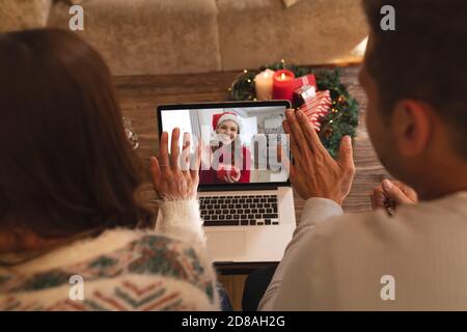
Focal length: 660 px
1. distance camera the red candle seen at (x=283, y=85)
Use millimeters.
about 1840 mm
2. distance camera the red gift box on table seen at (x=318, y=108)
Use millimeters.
about 1844 mm
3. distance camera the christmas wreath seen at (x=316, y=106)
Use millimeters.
about 1843 mm
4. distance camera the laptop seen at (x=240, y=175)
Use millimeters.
about 1744 mm
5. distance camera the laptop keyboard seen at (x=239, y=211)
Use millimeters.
about 1716 mm
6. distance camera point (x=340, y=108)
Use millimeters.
about 1881 mm
